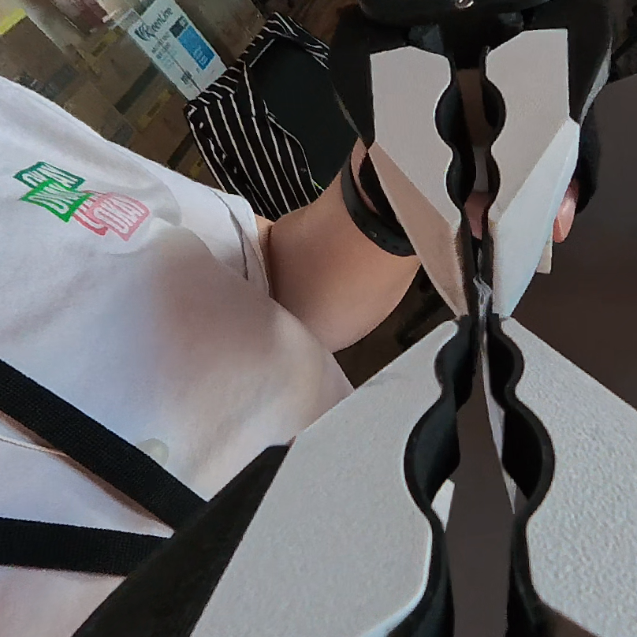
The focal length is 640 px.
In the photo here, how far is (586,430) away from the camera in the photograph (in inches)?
3.51

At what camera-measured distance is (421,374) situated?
0.361ft

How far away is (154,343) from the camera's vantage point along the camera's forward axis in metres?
0.312

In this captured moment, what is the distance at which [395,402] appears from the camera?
10.4 cm

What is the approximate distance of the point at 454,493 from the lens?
0.230m

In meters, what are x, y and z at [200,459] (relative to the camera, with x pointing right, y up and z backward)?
(-0.045, -0.061, -0.285)

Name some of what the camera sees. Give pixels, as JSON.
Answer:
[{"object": "thin bag", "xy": [492, 407]}]

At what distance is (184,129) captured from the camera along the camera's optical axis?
3.192 m

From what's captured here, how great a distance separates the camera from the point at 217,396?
0.309 meters

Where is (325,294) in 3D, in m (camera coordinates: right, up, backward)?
(0.010, 0.013, -0.422)

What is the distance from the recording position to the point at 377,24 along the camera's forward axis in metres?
0.221
